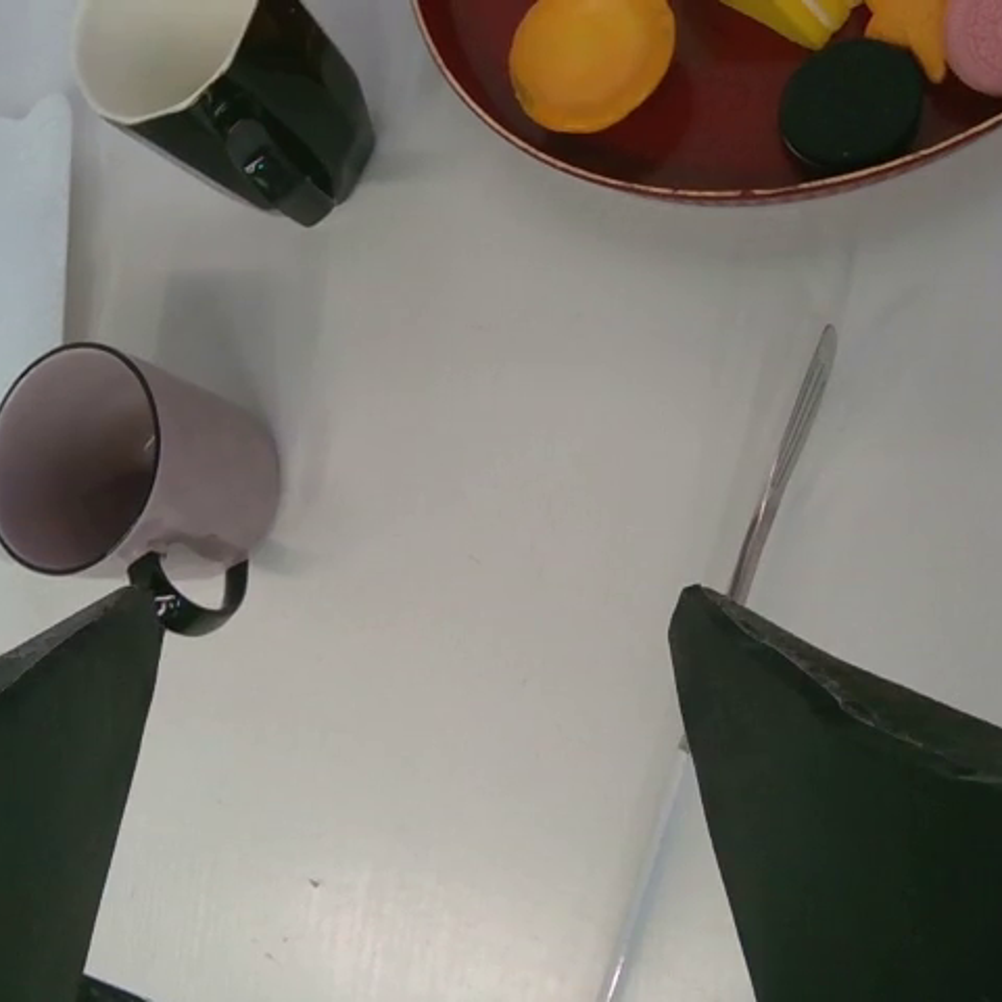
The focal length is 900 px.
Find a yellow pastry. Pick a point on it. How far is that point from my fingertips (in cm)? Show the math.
Where the fingertips would meet: pixel (415, 603), depth ≈ 14.9 cm
Yellow pastry: pixel (591, 51), depth ≈ 33.4 cm
Forward = object depth − fingertip depth = 33.4 − 14.9 = 18.5 cm
Right of the fingertips ≈ 6.4 cm
Down from the fingertips ≈ -18.5 cm
Distance = √(forward² + right² + down²) = √(18.5² + 6.4² + (-18.5)²) = 26.9 cm
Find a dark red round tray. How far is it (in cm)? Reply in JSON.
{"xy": [696, 151], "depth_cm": 33.8}
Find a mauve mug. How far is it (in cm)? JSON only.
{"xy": [161, 499], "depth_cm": 32.7}
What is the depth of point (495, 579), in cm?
35.3
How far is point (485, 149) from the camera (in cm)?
38.2
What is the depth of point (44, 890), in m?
0.103
